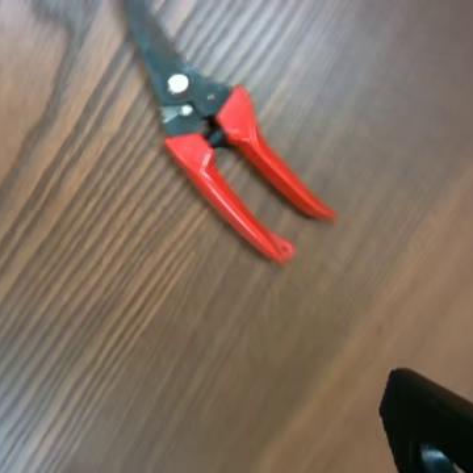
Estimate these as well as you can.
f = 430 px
**Question:** Which horizontal and vertical shift centers the end effector on the red pliers? Answer in a sentence.
**Answer:** Jog 1.2 centimeters to the right and 3.3 centimeters up.

**Question:** Forward distance along the approach axis, fingertips to the red pliers? Tell me briefly.
**Answer:** 16.1 centimeters forward.

